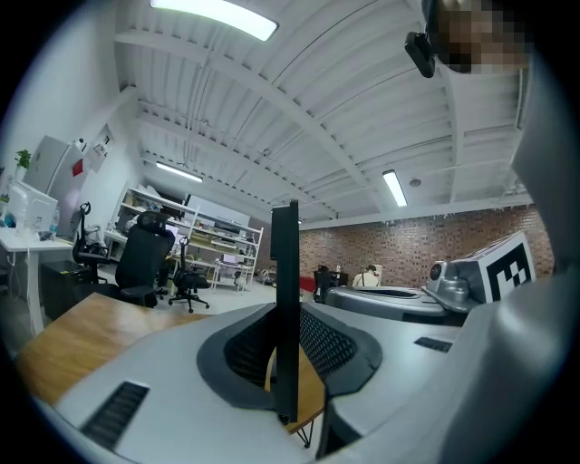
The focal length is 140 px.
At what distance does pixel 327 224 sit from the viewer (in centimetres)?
421.2

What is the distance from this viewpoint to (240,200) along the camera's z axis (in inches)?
160.85

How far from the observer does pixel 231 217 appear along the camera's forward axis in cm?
518.6

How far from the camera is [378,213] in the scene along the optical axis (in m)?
3.110

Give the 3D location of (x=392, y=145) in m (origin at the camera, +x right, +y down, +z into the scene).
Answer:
(1.493, -1.217, 1.531)

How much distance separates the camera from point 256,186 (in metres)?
3.461

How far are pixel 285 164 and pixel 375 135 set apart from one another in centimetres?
162.5

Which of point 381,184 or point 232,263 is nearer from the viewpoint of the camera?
point 381,184

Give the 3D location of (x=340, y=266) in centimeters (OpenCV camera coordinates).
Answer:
(133.3, 103.0, 346.4)

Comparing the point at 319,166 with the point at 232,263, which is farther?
the point at 232,263

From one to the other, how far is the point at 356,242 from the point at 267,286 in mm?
3253

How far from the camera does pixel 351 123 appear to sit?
1436 millimetres

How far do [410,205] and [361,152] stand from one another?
191.4cm

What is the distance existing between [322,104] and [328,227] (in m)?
3.341

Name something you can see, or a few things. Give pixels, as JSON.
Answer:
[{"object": "handset", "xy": [285, 273]}]

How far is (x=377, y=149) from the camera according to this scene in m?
1.704

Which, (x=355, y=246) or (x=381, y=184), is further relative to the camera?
(x=355, y=246)

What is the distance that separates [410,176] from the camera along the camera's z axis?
1938 millimetres
